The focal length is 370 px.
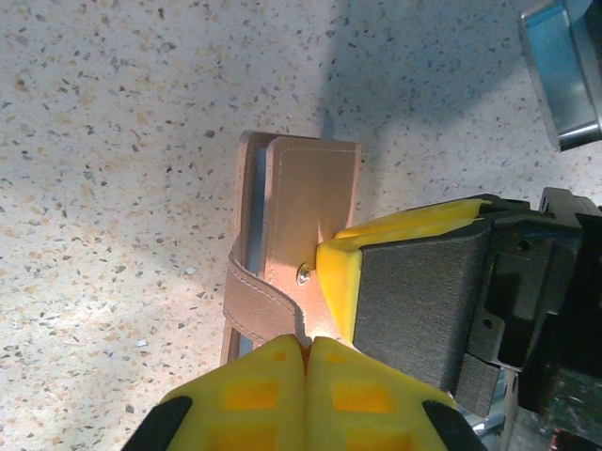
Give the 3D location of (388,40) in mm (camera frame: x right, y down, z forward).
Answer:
(42, -89, 176)

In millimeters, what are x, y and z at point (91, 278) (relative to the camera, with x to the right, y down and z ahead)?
(-89, 23, 155)

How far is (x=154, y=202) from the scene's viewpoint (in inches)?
6.17

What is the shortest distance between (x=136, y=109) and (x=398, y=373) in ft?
0.443

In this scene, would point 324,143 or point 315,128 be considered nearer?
point 324,143

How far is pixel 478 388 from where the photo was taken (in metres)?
0.109

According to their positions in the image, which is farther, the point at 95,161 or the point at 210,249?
the point at 210,249

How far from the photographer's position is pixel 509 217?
0.103 meters

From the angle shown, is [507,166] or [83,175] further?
[507,166]

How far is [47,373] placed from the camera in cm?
15.9

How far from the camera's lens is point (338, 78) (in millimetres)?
171

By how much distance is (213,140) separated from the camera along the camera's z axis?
15.9 centimetres

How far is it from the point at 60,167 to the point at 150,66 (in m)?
0.053

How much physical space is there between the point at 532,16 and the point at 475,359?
0.097 metres

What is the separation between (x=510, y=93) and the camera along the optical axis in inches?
8.27

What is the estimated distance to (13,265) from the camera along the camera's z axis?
144 mm

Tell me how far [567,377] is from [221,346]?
14.8 centimetres

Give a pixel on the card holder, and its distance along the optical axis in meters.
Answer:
[310, 201], 0.146 meters
